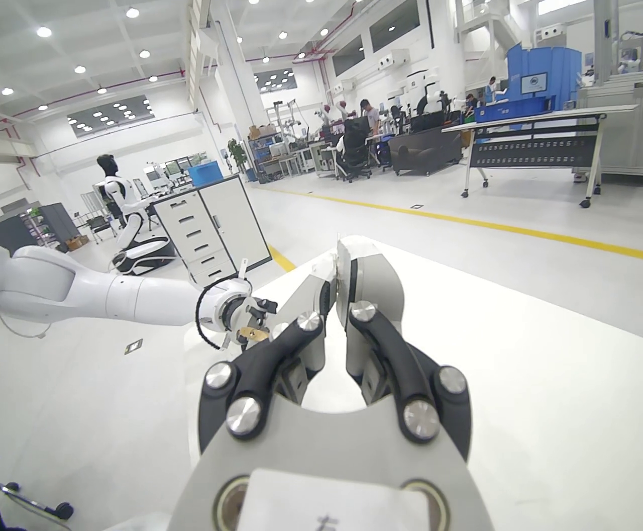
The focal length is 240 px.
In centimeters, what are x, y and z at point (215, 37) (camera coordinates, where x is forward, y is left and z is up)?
(394.8, 177.0, 371.4)

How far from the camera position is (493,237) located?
1.77 meters

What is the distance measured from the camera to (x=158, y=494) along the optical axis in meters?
0.95

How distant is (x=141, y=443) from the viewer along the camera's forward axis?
3.861 feet

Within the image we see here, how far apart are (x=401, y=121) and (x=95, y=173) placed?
6.75 meters

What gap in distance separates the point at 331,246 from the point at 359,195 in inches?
66.77

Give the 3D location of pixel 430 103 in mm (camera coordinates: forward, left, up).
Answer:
(3455, -1658, 2187)

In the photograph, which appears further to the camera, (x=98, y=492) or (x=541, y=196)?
(x=541, y=196)

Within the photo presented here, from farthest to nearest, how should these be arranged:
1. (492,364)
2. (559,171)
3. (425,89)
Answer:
(425,89)
(559,171)
(492,364)

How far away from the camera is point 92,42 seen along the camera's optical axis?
11.239 feet

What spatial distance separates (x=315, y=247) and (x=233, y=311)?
2.09m

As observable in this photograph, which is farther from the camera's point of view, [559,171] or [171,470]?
[559,171]

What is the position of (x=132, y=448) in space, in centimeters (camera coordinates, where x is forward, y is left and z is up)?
(115.7, 98.1, -104.0)

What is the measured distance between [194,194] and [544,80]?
5.43m

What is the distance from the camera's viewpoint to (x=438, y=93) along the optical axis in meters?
3.39

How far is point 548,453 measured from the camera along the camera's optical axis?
8.64 inches

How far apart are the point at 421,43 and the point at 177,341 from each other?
6909 mm

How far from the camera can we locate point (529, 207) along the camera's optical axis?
1985 millimetres

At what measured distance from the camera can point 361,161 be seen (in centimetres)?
490.7

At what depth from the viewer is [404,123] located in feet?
14.12

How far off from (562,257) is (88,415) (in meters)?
3.12

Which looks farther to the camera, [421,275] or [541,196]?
[541,196]

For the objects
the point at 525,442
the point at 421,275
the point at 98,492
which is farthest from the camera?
the point at 98,492
